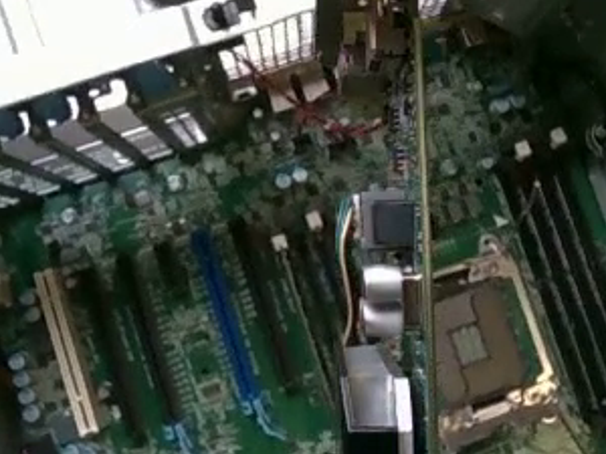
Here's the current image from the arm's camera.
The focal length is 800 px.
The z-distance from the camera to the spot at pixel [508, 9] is 35.1cm.
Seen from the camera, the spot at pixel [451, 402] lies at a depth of 41.4cm.
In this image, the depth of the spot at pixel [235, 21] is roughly 27.8cm.
